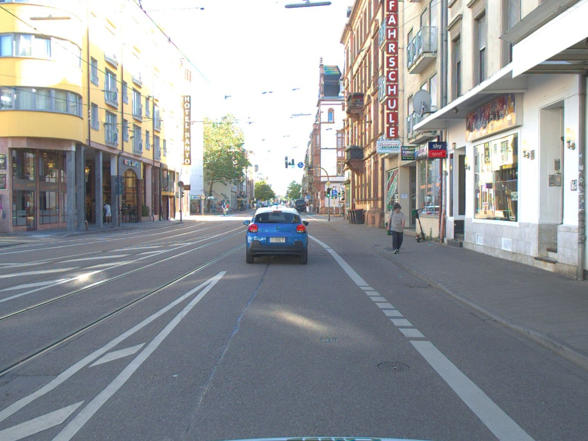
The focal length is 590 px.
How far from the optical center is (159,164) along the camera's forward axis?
5626 cm

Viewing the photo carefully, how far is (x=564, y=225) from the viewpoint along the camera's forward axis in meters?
11.9

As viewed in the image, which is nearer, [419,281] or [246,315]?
[246,315]

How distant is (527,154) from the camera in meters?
13.7

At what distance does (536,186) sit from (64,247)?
16597 millimetres

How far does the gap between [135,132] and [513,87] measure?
3906 cm

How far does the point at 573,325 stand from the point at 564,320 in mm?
384

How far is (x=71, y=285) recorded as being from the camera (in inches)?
448

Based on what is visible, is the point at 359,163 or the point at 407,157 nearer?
the point at 407,157

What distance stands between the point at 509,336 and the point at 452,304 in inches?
94.4

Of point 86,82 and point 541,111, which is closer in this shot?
point 541,111

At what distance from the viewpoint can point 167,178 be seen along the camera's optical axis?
60.5m

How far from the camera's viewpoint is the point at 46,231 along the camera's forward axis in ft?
105

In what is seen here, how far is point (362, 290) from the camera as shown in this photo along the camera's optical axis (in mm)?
11030

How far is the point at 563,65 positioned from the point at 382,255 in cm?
938

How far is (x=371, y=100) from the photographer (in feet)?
129

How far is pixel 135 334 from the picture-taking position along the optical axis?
23.6 feet

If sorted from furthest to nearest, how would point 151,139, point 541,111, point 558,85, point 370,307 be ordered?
1. point 151,139
2. point 541,111
3. point 558,85
4. point 370,307

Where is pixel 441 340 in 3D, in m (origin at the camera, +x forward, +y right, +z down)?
(7.09, 1.77, 1.37)

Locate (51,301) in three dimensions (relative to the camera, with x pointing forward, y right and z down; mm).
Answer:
(9450, -3830, 1227)

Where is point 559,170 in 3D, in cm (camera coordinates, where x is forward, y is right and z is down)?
(1313, 593, -106)

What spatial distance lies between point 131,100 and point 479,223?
1391 inches

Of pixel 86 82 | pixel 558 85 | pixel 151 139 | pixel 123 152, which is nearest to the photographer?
pixel 558 85
